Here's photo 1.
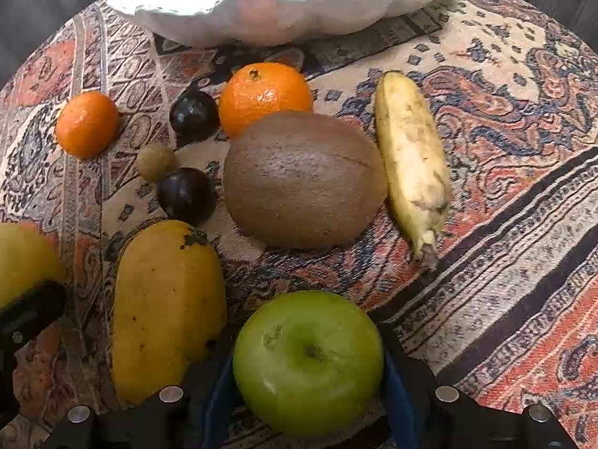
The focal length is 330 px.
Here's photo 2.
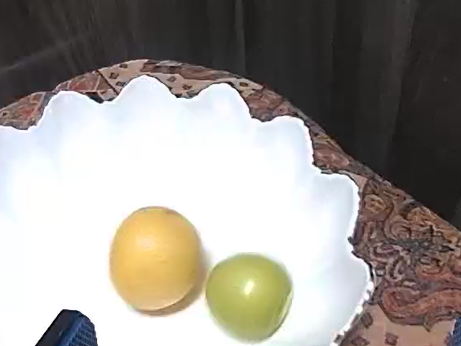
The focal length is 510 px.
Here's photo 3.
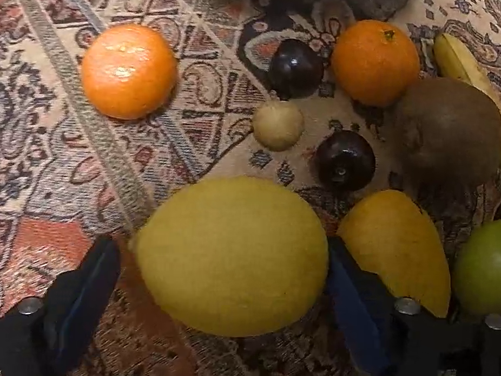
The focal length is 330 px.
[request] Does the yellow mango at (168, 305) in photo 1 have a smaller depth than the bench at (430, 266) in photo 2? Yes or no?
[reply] yes
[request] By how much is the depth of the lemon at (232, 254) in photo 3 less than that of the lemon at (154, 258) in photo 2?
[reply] 170mm
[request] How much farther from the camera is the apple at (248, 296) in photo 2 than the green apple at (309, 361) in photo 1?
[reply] 168mm
